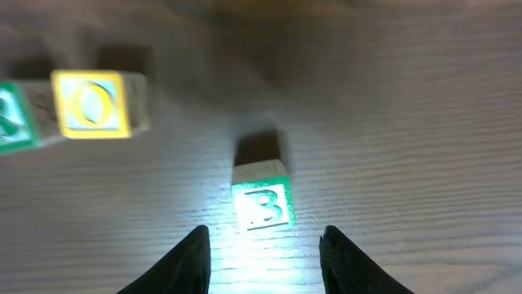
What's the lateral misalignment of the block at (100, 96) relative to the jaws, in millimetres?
Left 70 mm

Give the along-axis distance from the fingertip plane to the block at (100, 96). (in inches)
1.6 in

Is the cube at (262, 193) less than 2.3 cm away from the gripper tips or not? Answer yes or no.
No

